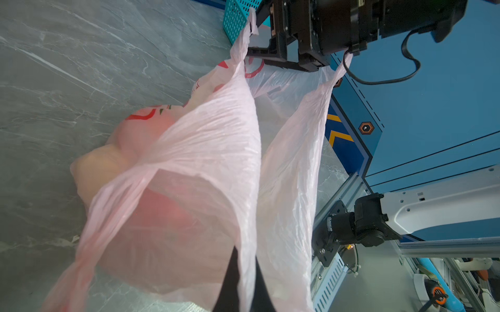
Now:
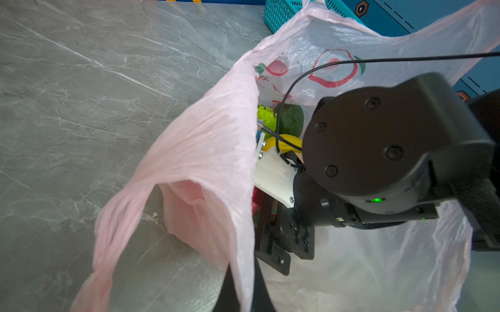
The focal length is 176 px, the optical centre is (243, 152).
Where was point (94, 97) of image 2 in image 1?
out of view
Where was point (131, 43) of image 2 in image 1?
[53, 17]
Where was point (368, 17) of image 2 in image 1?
hidden
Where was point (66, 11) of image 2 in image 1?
out of view
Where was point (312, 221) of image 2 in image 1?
moved
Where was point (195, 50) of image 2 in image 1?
[143, 43]
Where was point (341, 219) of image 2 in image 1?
moved
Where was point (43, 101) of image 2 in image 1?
out of view
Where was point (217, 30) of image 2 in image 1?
[171, 25]
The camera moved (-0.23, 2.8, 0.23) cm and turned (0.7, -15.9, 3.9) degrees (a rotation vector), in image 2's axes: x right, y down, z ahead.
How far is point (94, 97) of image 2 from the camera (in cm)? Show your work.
Match in image 1: out of view, so can't triangulate
Estimated depth ≈ 30.8 cm
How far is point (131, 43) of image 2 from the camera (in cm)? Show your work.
Match in image 1: (53, 17)
Lens distortion: small, but non-square pixels can throw off triangulation
Estimated depth ≈ 38.4 cm
